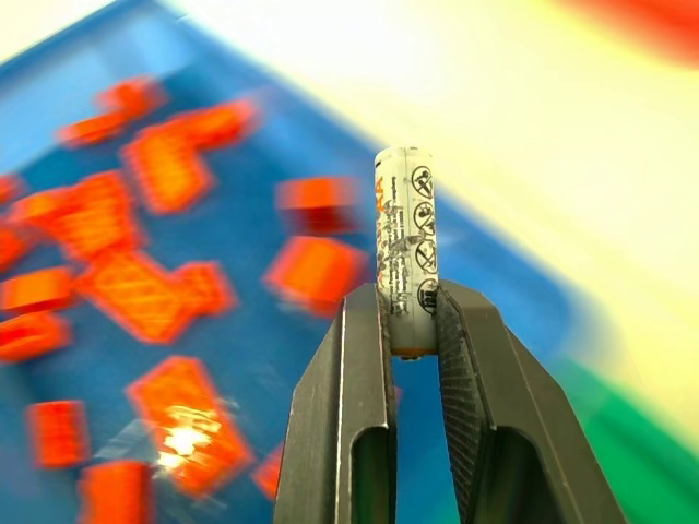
**What distance separates pixel (137,66) from the camera?
[A] 0.457 m
[B] 0.190 m
[C] 0.295 m
[D] 0.709 m**
C

**What distance is there between pixel (137,66) and the battery at (405,246)?
[A] 0.171 m
[B] 0.284 m
[C] 0.472 m**
B

**Depth reading at pixel (83,282)?
[A] 0.028 m
[B] 0.226 m
[C] 0.113 m
[D] 0.057 m**
B

**Pixel (204,463) or the battery at (405,246), farther from camera?
[A] the battery at (405,246)
[B] pixel (204,463)**
B

**pixel (201,179) further than 0.1 m from cam
[A] Yes
[B] No**
A

**Depth to pixel (430,227), please.
[A] 0.100 m
[B] 0.167 m**
A

**Give me the depth of pixel (140,88).
[A] 0.148 m
[B] 0.286 m
[C] 0.553 m**
B

